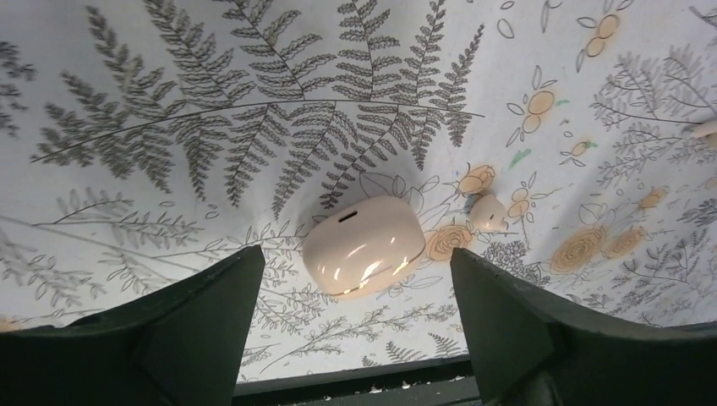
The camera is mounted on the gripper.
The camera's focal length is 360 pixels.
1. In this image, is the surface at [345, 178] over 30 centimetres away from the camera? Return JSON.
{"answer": false}
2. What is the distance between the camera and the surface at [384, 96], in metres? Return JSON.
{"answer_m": 0.14}
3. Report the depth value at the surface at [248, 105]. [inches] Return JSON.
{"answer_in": 5}
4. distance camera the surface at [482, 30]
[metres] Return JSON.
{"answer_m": 0.13}
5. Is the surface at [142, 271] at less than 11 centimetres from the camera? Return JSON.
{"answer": false}
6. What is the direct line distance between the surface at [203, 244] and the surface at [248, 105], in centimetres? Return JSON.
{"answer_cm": 6}
